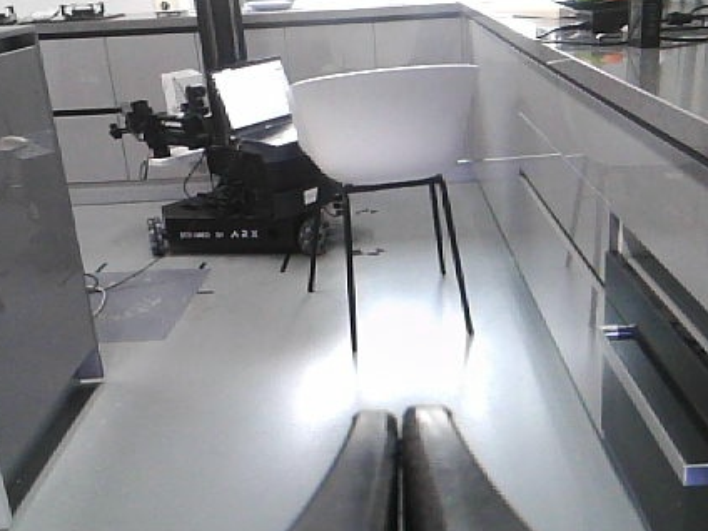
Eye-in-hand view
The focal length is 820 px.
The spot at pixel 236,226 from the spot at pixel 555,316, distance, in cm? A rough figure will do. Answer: approx 150 centimetres
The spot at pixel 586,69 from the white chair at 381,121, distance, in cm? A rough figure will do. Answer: approx 88 centimetres
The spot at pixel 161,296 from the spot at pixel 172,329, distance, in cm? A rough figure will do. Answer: approx 31 centimetres
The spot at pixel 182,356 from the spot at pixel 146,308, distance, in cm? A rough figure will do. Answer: approx 45 centimetres
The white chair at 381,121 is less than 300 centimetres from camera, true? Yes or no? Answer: yes
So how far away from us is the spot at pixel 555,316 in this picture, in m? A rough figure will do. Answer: The camera is 2.15 metres from the spot at pixel 555,316.
